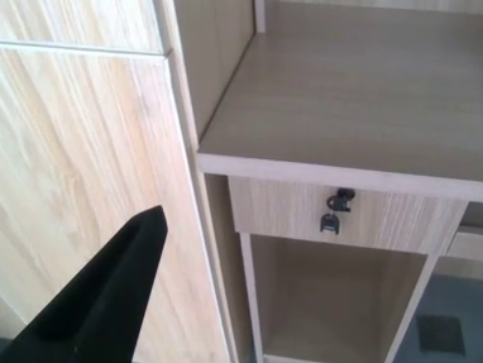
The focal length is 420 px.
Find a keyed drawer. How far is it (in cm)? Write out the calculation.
Location: (395, 221)
Edge pixels: (233, 204), (456, 228)
Size in pixels = √((456 − 233)² + (228 − 204)²) = 224 px
Physical size ≈ 27.6 cm
Distance from the camera = focal length × physical size ÷ size in pixels = 420 × 27.6 ÷ 224 = 51.8 cm
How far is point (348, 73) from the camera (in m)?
0.565
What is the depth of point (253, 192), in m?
0.497
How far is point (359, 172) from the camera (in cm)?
43.8
